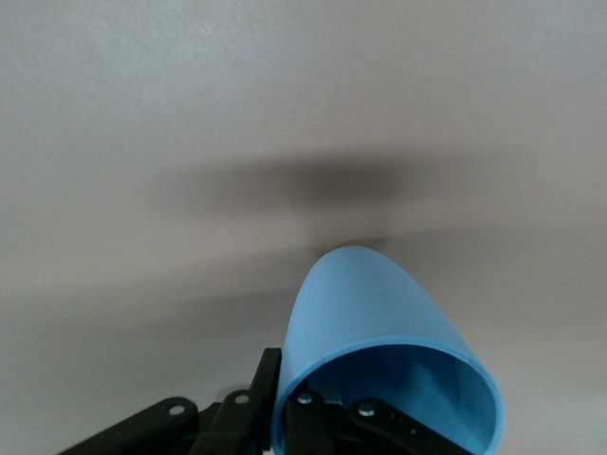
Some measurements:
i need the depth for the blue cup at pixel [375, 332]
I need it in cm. about 11.1 centimetres
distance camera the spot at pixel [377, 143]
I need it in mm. about 213 millimetres
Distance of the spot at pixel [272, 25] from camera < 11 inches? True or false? true
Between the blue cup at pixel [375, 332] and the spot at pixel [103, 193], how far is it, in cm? about 17.3 centimetres
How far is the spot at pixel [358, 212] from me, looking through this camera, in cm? about 22.6 centimetres
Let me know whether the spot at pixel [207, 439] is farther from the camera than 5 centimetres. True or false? true
